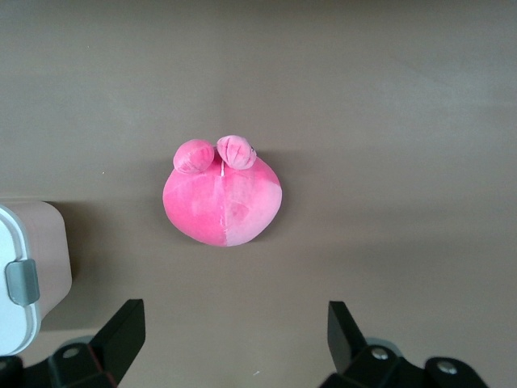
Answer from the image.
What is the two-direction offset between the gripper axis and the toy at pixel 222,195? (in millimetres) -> left by 40 millimetres, up by 27 millimetres
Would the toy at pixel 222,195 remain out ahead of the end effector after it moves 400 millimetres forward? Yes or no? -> no
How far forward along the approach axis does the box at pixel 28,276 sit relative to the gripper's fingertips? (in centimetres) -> 26.7 centimetres
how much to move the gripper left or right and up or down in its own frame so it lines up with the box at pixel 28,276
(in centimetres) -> left by 31.3 centimetres, down by 8.5 centimetres
